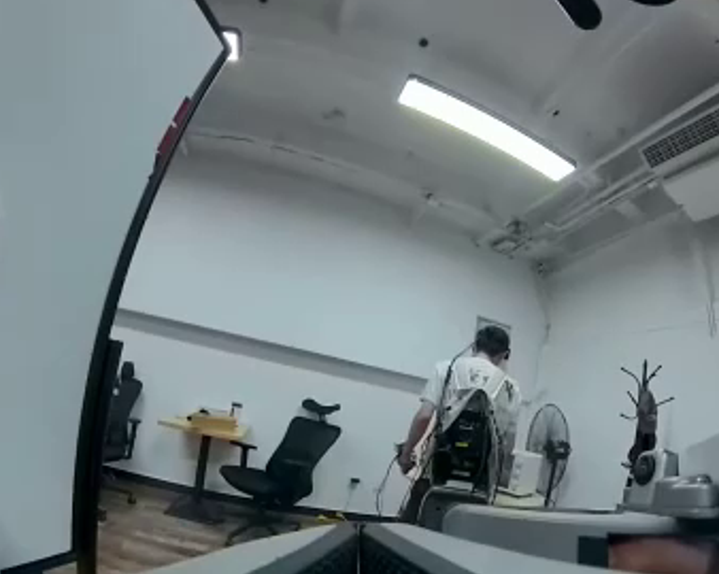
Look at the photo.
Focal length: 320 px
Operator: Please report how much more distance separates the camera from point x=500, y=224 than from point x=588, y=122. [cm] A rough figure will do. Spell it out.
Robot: Ninety-four centimetres
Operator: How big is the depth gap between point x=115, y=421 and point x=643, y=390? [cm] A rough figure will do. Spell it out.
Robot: Thirty centimetres
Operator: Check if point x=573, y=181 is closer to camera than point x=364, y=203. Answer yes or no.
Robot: Yes
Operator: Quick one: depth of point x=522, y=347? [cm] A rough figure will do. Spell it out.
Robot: Three hundred seventeen centimetres
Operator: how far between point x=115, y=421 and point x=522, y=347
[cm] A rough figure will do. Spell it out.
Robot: Three hundred eighty-one centimetres
